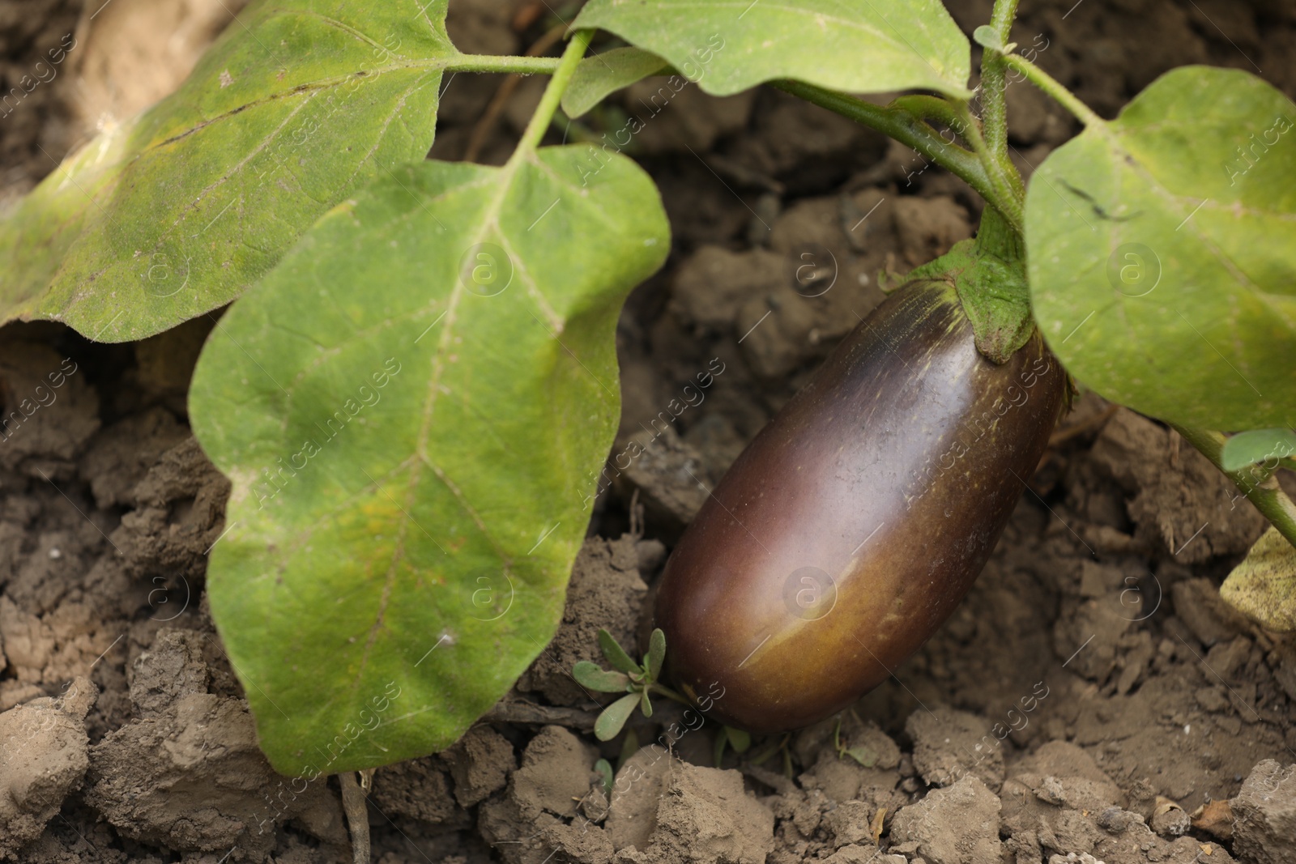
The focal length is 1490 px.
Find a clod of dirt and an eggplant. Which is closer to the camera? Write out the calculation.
Clod of dirt: at (1174, 491), depth ≈ 43.8 cm
Eggplant: at (857, 516), depth ≈ 38.6 cm
Comparison: 38.6 < 43.8
Closer to the camera: eggplant
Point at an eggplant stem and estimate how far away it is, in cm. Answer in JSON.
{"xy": [906, 135], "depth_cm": 39.8}
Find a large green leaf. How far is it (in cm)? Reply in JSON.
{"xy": [418, 447], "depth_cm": 34.0}
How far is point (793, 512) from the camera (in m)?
0.392
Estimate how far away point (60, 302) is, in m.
0.414
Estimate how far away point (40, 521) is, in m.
0.446
